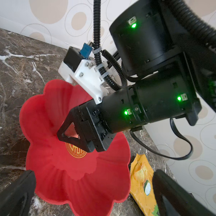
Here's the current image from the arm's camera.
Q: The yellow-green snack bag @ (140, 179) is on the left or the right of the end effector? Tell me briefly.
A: To line up with the yellow-green snack bag @ (140, 179), the gripper must shift right.
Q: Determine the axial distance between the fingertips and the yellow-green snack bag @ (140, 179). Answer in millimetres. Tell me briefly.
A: The along-axis distance from the fingertips to the yellow-green snack bag @ (140, 179) works out to 147mm.
